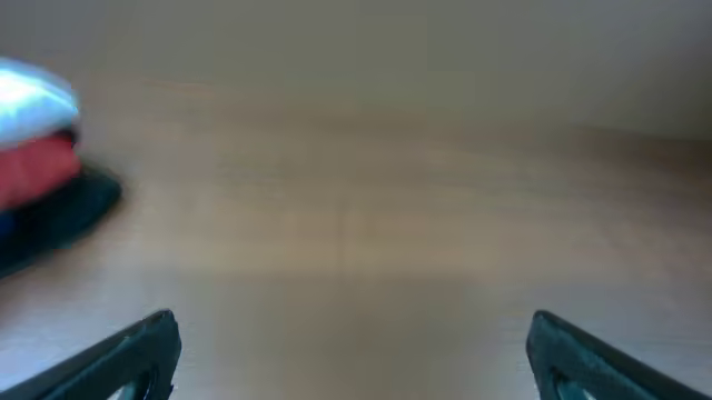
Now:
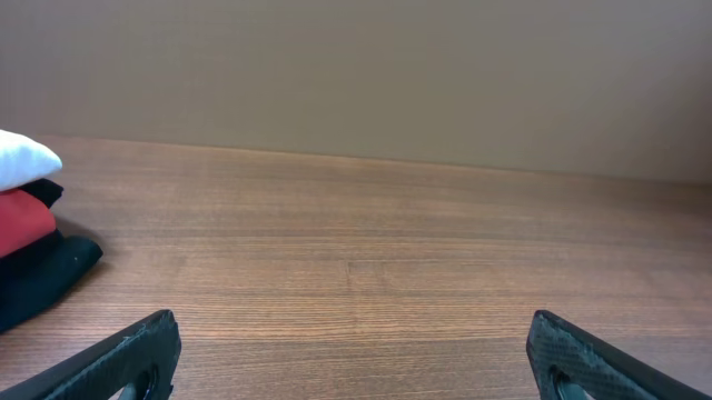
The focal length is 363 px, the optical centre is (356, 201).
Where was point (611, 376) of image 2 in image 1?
on the gripper
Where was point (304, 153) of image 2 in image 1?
[305, 95]
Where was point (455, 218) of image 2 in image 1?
[446, 168]
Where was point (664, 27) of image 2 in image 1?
out of view
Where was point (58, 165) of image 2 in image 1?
[73, 111]
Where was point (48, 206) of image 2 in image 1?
[70, 150]
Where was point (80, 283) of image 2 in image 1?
[104, 220]
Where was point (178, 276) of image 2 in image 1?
[189, 216]
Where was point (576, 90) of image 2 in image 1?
[584, 41]
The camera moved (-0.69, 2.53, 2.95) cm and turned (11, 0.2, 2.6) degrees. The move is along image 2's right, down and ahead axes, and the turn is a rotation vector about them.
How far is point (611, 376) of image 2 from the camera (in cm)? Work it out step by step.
Same point in image 1: it moves with the camera, so can't triangulate
Estimated depth ≈ 6.5 cm
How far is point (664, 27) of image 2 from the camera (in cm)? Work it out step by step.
Same point in image 1: out of view, so can't triangulate
Estimated depth ≈ 58.4 cm
